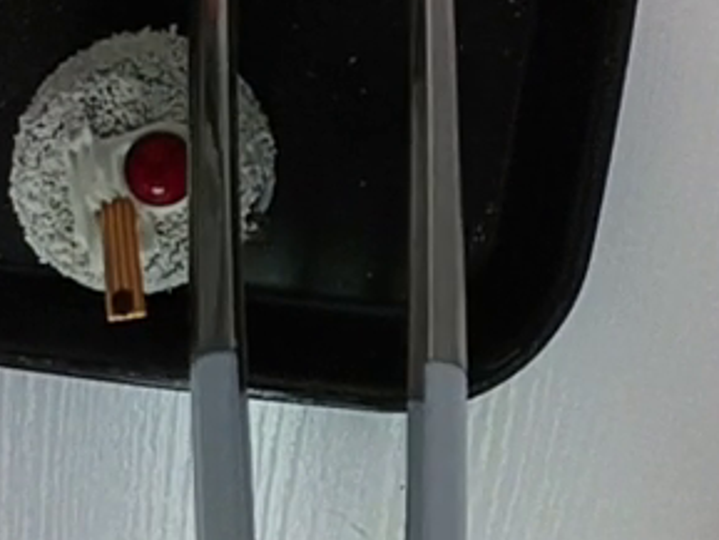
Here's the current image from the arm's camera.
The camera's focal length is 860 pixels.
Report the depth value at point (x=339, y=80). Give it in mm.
The depth is 183 mm.
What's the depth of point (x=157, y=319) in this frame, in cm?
It's 18.1 cm away.
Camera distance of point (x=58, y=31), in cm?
About 17.4 cm.
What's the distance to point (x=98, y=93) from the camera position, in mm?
I'd estimate 151 mm.
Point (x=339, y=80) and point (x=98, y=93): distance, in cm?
~5.5 cm
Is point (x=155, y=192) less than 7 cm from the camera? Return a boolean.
False
